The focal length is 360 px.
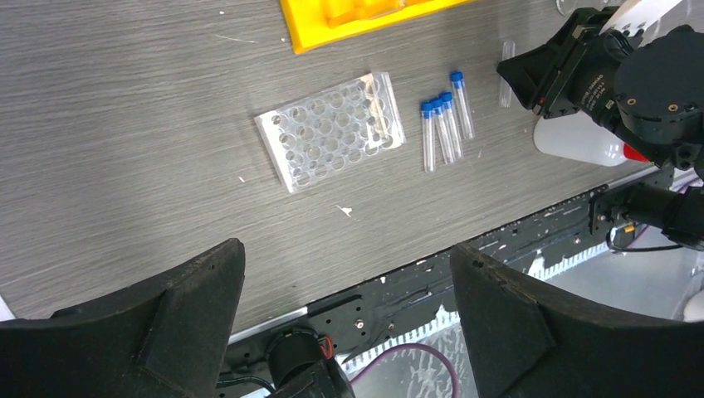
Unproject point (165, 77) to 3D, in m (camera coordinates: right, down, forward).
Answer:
(-0.160, -0.106, 0.306)

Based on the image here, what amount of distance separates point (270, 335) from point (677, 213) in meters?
0.605

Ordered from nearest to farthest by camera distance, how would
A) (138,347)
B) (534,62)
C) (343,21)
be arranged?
(138,347)
(343,21)
(534,62)

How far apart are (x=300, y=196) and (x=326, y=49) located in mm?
152

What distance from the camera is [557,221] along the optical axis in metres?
0.560

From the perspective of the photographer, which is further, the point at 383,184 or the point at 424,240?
the point at 424,240

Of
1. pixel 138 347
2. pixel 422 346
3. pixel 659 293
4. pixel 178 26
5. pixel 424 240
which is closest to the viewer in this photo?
pixel 138 347

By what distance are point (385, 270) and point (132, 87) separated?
0.334m

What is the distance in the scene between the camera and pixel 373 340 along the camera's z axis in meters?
0.479

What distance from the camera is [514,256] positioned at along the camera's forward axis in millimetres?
545

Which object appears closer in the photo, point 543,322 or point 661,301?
point 543,322

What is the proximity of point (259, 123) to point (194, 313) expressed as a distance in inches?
10.10

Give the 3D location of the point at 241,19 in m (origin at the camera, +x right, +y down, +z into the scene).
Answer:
(-0.097, -0.161, 0.314)

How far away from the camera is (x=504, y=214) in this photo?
0.512 metres

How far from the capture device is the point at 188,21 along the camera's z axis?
11.82 inches

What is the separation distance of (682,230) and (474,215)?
0.312 m

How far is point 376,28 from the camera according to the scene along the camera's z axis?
36.0 cm

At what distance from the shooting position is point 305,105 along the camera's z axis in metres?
0.351

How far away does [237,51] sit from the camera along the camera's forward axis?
321mm

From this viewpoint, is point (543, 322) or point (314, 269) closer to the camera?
point (543, 322)

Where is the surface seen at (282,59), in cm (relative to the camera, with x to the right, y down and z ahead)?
(-6.5, -13.4, 33.7)

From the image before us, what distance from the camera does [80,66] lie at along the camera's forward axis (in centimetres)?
28.1

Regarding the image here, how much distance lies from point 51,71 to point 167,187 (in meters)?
0.122
